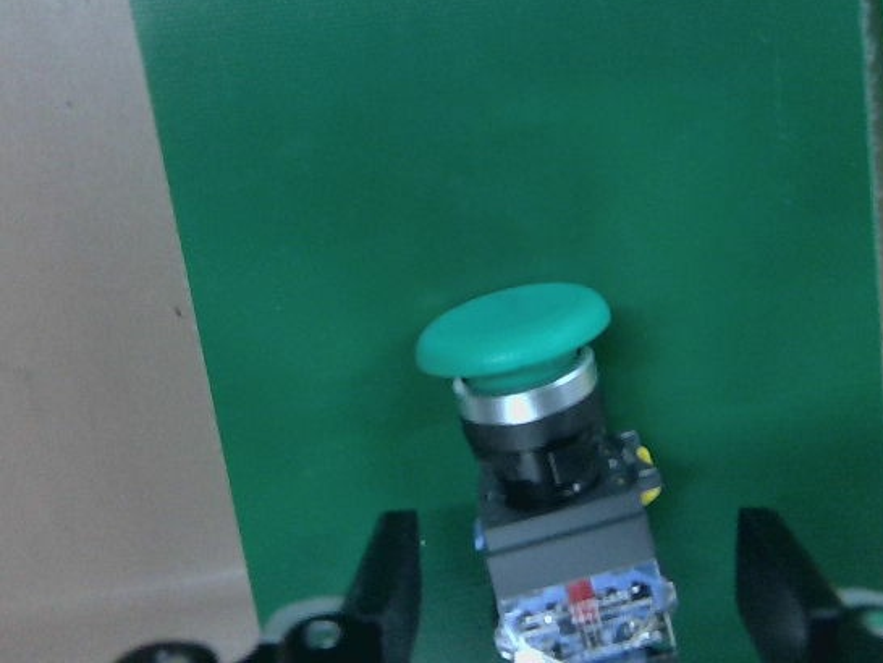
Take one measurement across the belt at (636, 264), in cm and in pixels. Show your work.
True size: about 14.7 cm
Edge pixels: (192, 286), (877, 253)
Size in pixels = sqrt((877 - 192)^2 + (286 - 253)^2) = 686 px
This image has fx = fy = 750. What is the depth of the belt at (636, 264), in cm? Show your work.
Distance = focal length * true size / size in pixels = 750 * 14.7 / 686 = 16.1 cm
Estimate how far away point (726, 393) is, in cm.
16.7
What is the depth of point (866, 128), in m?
0.16
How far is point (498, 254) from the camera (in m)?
0.16
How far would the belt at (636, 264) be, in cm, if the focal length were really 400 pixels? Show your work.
Distance = focal length * true size / size in pixels = 400 * 14.7 / 686 = 8.6 cm
